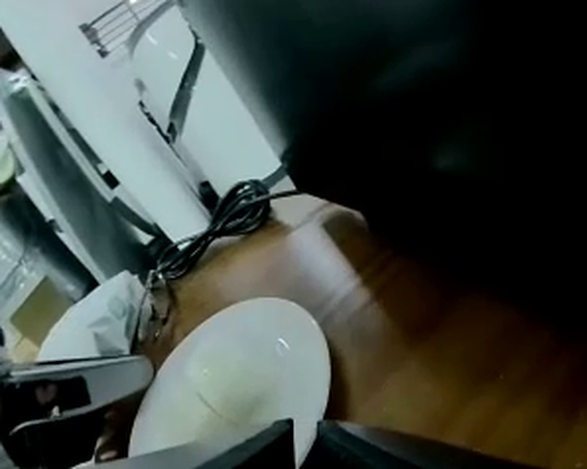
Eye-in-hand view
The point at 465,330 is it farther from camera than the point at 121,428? no
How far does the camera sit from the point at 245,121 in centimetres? 145.7 cm
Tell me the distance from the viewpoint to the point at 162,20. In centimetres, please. 121.4 cm
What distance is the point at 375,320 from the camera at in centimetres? 21.6 cm
